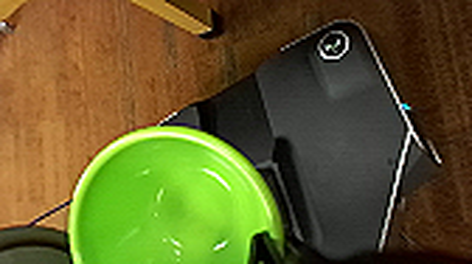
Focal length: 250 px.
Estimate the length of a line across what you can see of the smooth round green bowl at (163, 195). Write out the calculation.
Physical size ≈ 11.4 cm
Endpoints: (74, 195), (271, 195)
Apparent size = 271 - 74 = 197 px
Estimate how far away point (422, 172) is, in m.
0.430
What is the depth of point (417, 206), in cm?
63.2
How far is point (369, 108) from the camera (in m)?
0.433
